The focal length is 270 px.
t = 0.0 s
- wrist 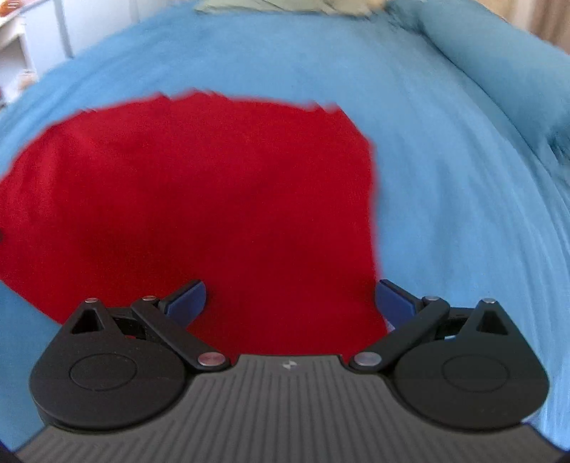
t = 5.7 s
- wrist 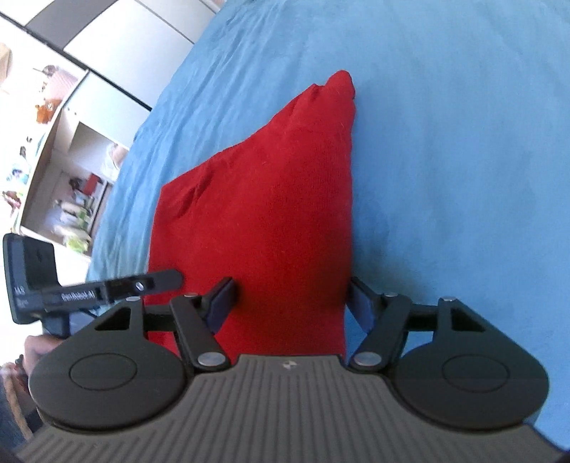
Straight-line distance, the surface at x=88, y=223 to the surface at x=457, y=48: 118.7 centimeters.
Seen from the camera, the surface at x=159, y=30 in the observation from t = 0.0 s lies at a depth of 59.6 centimeters.
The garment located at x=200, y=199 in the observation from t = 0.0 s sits 18.0 centimeters from the camera.
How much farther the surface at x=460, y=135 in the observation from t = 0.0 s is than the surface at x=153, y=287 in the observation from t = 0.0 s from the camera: 12.1 centimeters.
